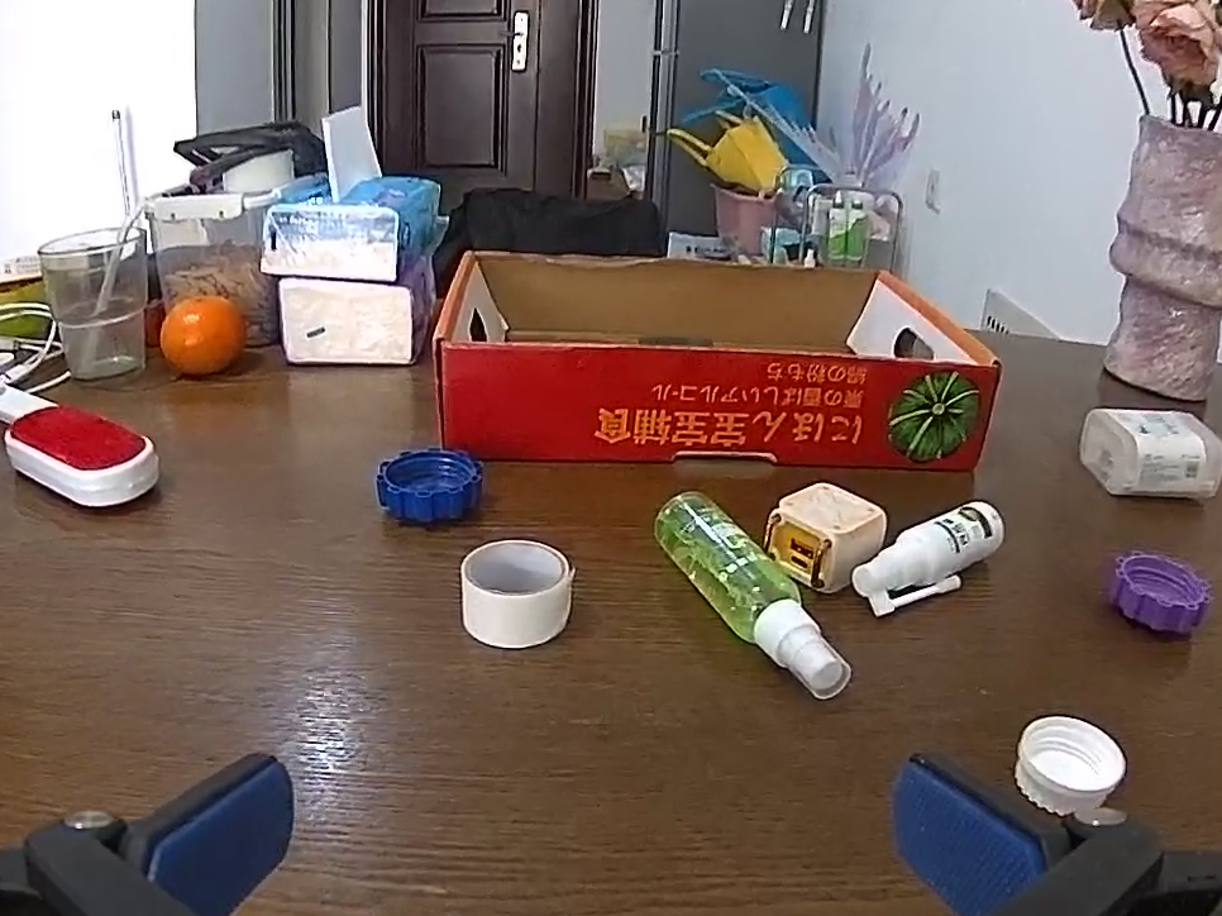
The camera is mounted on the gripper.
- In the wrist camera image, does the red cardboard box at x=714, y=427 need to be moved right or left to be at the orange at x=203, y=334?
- Left.
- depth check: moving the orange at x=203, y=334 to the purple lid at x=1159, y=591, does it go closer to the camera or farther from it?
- Closer.
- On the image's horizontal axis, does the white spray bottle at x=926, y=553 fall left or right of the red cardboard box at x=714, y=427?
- Right.
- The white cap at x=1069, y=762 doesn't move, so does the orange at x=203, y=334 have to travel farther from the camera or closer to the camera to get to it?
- Closer.
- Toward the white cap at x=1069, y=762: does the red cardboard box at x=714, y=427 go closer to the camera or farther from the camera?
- Closer.
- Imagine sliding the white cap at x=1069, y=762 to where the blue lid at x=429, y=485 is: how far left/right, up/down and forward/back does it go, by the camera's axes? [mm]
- 259 mm left / 108 mm up / 182 mm forward.
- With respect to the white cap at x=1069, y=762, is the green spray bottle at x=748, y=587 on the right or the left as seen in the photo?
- Left.
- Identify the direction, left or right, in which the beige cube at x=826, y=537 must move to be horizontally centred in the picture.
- Left.
